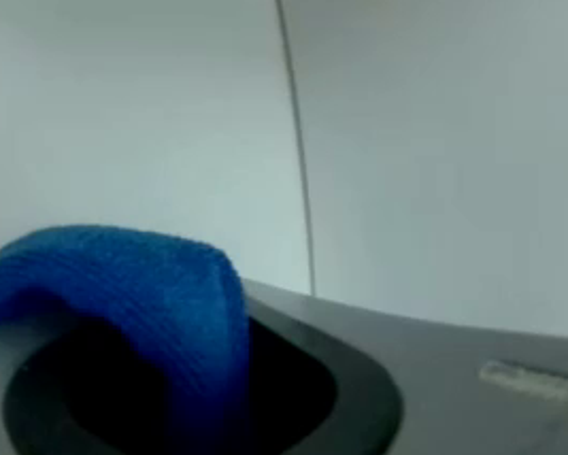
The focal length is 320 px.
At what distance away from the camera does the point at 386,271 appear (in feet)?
0.466

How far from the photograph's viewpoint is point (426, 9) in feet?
0.333

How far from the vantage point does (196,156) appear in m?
0.116

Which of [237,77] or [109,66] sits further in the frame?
[237,77]

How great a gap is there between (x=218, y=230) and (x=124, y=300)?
0.058 m

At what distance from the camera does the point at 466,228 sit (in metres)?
0.117

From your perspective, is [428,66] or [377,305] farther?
[377,305]

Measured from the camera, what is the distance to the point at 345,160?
0.468ft

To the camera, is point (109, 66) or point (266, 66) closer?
point (109, 66)

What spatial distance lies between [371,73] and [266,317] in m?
0.100

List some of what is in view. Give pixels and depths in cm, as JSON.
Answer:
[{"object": "blue cloth", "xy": [128, 285], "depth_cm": 7.4}]

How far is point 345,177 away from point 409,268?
0.149 feet

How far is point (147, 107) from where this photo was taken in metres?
0.098

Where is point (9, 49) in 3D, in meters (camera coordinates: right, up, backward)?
(-0.079, 0.049, -0.061)

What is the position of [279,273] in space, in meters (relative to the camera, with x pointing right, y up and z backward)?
(-0.002, -0.021, -0.154)

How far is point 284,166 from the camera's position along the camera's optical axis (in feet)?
0.493

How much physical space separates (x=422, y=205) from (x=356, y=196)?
1.11 inches

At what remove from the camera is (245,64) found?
5.04 inches
